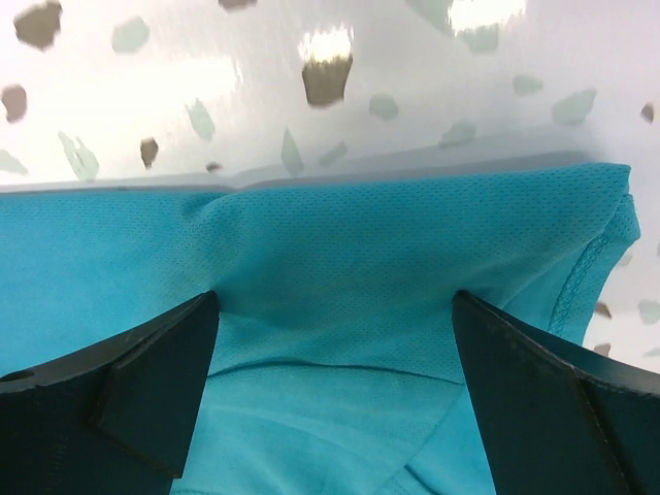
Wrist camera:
Give me the fingertip distance to the teal cloth seen at (335, 396).
Roughly 1.7 inches
